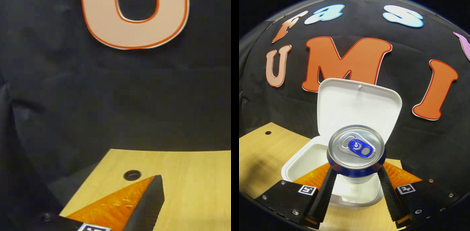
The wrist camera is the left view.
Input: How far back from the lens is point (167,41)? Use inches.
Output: 17.0 in
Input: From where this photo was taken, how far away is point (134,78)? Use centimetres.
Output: 53.2 cm
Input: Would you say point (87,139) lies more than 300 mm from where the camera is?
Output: yes
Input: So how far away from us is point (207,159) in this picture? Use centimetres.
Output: 56.2 cm
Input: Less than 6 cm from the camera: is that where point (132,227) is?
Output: no
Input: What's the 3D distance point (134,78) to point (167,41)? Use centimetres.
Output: 14.1 cm
